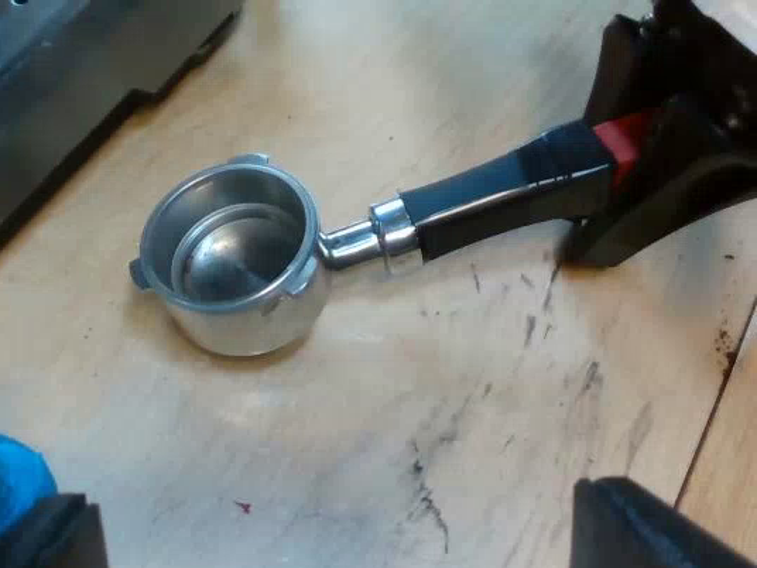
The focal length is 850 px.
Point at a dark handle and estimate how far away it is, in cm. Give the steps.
Position in the image: (557, 177)
Endpoints: (418, 233), (612, 155)
Size in the image = sqrt((612 - 418)**2 + (233 - 155)**2) = 209 px
Physical size ~ 6.8 cm
Depth = focal length * physical size / size in the image = 850 * 6.8 / 209 = 27.7 cm
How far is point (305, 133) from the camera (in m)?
0.352
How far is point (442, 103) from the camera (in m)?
0.368
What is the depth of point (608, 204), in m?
0.296
